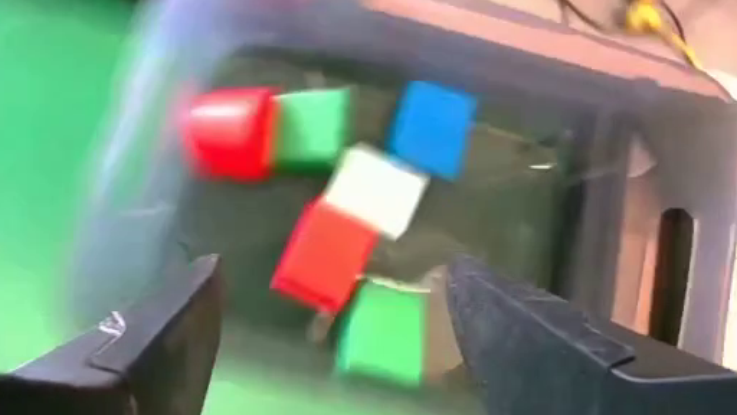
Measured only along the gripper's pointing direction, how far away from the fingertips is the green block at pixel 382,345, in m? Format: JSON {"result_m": 0.066}
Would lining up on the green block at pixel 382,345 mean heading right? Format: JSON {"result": true}
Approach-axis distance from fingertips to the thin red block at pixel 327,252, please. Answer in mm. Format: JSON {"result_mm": 79}
